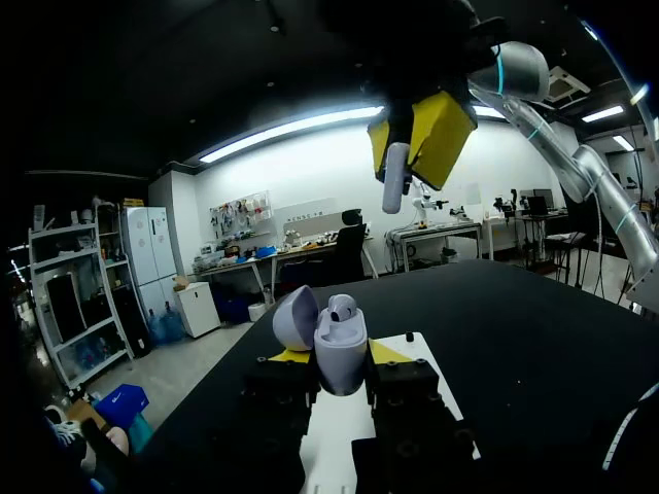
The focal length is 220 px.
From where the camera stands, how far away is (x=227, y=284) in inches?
119.15

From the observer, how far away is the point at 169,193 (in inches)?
101.42

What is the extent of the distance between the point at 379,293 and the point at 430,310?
16.7cm

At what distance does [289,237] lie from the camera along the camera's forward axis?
3086 mm

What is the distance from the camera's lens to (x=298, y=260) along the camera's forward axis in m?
2.90

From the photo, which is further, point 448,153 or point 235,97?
point 235,97

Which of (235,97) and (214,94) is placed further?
(235,97)

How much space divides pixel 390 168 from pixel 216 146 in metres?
3.70

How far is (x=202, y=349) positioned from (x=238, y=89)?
3.40 metres

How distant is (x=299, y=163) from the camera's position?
300.7 cm

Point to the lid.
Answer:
[293,318]

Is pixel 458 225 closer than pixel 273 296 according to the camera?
Yes

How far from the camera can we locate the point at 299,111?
2420 millimetres

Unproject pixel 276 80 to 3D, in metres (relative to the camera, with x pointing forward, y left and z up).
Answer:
(2.140, 0.941, 2.467)

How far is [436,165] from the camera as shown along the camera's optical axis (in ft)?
0.25

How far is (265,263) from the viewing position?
118.01 inches

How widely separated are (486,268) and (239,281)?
10.598 feet

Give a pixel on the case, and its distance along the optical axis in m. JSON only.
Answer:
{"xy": [339, 360], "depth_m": 0.080}

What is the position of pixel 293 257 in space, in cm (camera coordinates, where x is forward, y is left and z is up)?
(293.5, 69.4, 1.7)
